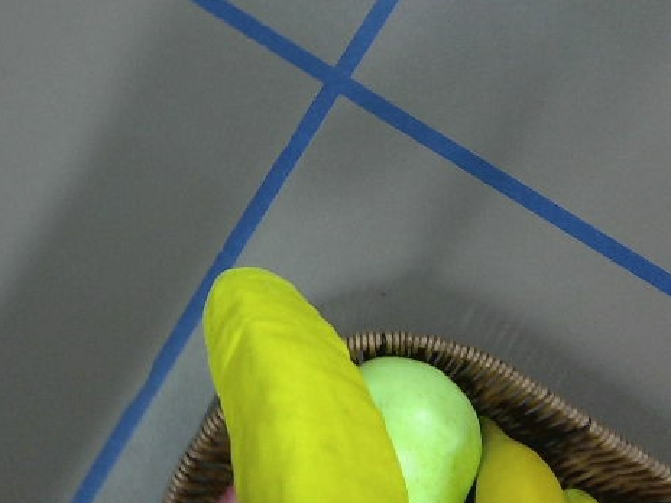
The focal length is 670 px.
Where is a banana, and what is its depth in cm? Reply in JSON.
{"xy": [314, 453], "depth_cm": 14.6}
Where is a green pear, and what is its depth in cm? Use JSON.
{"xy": [433, 422], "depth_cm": 28.8}
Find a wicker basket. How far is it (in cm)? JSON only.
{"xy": [648, 496], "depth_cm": 32.6}
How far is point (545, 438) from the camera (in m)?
0.333
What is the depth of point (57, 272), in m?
0.367
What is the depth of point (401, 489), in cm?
14.7
